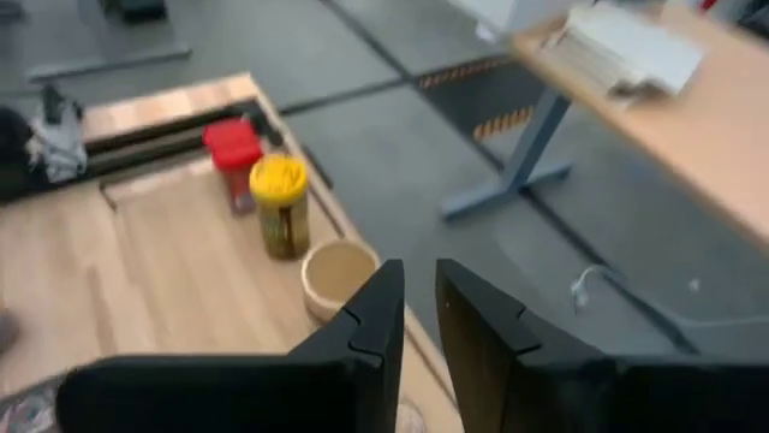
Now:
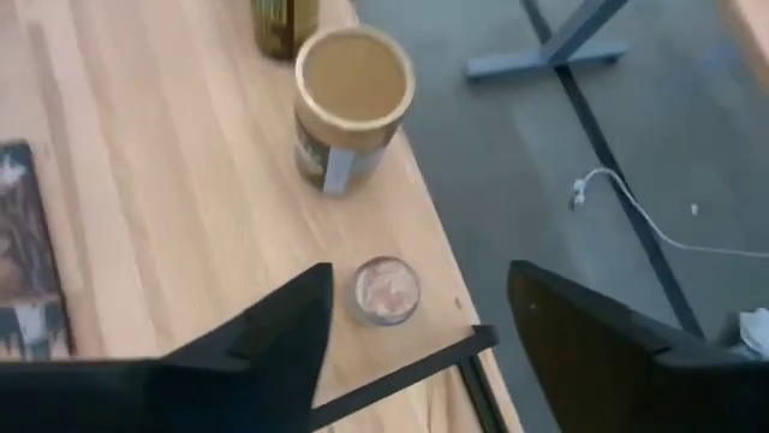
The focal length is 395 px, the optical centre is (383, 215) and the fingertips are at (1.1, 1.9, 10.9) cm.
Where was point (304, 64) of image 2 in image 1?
[306, 270]
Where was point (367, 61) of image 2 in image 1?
[347, 260]
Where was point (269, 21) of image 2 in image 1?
[275, 237]
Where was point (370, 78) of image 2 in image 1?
[352, 269]
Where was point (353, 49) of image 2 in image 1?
[337, 254]
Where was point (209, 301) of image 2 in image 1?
out of view
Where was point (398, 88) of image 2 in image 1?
[373, 271]
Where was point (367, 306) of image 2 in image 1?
out of view
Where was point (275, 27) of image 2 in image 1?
[280, 240]
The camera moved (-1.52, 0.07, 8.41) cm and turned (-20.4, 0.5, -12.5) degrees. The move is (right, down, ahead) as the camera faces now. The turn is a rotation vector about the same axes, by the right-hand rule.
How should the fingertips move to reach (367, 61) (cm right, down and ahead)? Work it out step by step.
Match in image 1: (347, 260)
Lens distortion: small
Without the rotation = (347, 260) rotated by (20.4, -0.5, 12.5) degrees = (349, 109)
Shift in y = 109 - 61 = 48 px
Pixels from centre = 109 - 215 = -106 px
Depth = (focal length · move down - pixels from centre · move ahead) / shift = (395 · 0.07 - (-106) · 8.41) / 48 = (27.65 - (-891.46)) / 48 = 919.11 / 48 = 19.1 cm
Right of the camera = (x - centre x) · depth / focal length = (367 - 383) · 19.1 / 395 = -0.8 cm
Down from the camera = (y - centre y) · depth / focal length = (61 - 215) · 19.1 / 395 = -7.4 cm
From the fingertips = (right, down, depth) - fingertips = (-0.8, -7.4, 19.1) - (1.1, 1.9, 10.9) = (-1.9, -9.3, 8.2) cm
Between the fingers? no
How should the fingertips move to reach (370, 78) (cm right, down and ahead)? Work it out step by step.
Match in image 1: (352, 269)
Lens distortion: small
Without the rotation = (352, 269) rotated by (20.4, -0.5, 12.5) degrees = (352, 119)
Shift in y = 119 - 78 = 41 px
Pixels from centre = 119 - 215 = -96 px
Depth = (focal length · move down - pixels from centre · move ahead) / shift = (395 · 0.07 - (-96) · 8.41) / 41 = (27.65 - (-807.36)) / 41 = 835.01 / 41 = 20.4 cm
Right of the camera = (x - centre x) · depth / focal length = (370 - 383) · 20.4 / 395 = -0.7 cm
Down from the camera = (y - centre y) · depth / focal length = (78 - 215) · 20.4 / 395 = -7.1 cm
From the fingertips = (right, down, depth) - fingertips = (-0.7, -7.1, 20.4) - (1.1, 1.9, 10.9) = (-1.8, -9.0, 9.5) cm
Between the fingers? no
